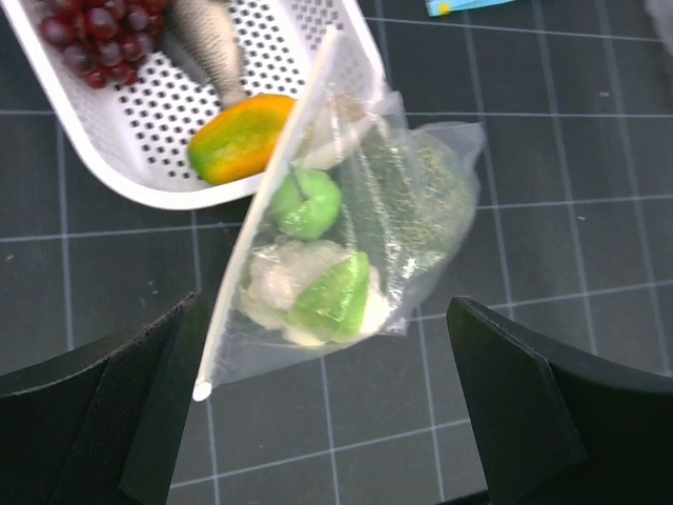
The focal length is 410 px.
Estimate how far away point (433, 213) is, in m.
0.292
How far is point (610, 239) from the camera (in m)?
0.495
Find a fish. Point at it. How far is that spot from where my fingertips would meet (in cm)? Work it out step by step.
Where the fingertips would meet: at (328, 305), depth ≈ 14.9 cm
Fish: at (200, 41), depth ≈ 36.0 cm
Ahead = object depth - fingertip depth = 36.0 - 14.9 = 21.1 cm
Right of the fingertips ≈ -11.7 cm
Down from the fingertips ≈ -20.6 cm
Total distance = sqrt(ahead^2 + right^2 + down^2) = sqrt(21.1^2 + (-11.7)^2 + (-20.6)^2) = 31.7 cm
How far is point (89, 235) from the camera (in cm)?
34.6
